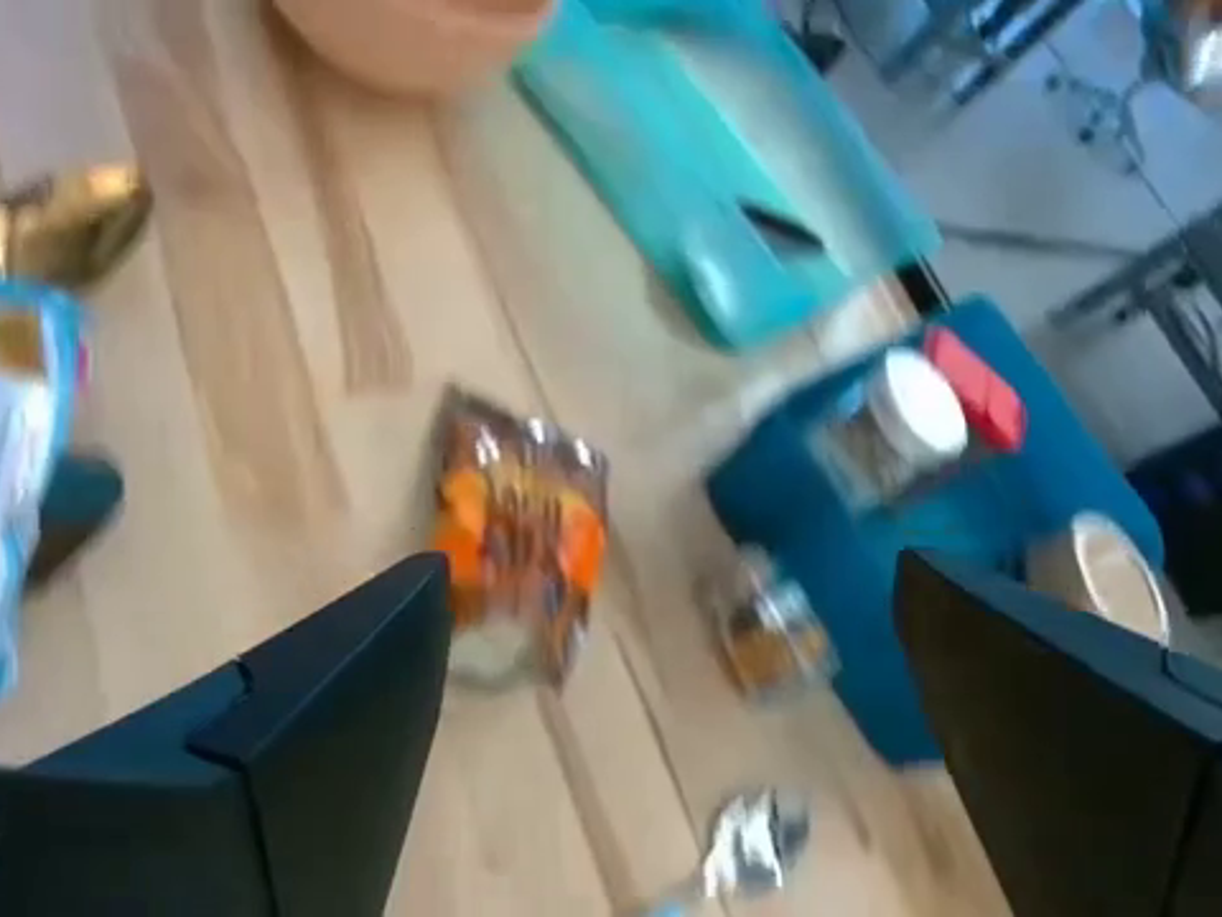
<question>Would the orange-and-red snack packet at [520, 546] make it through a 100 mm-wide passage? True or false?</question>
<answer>True</answer>
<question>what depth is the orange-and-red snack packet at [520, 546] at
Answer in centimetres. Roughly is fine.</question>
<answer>30 cm</answer>
